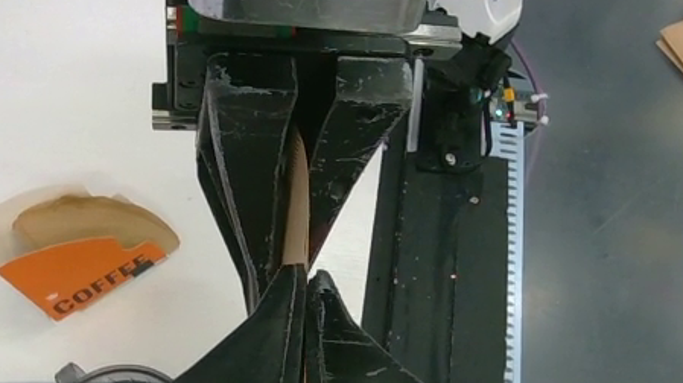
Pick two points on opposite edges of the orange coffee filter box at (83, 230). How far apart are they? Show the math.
Physical size ≈ 13.5 cm
Edge pixels: (4, 278), (130, 202)
Size in pixels = √((130 - 4)² + (278 - 202)²) = 147 px
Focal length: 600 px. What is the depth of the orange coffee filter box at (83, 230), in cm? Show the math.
Depth = focal length × physical size / size in pixels = 600 × 13.5 / 147 = 55.1 cm
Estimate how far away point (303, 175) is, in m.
0.178
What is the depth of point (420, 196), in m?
0.643
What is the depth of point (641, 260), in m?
0.611
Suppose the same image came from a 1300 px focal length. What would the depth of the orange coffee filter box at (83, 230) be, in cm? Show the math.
Depth = focal length × physical size / size in pixels = 1300 × 13.5 / 147 = 119.4 cm
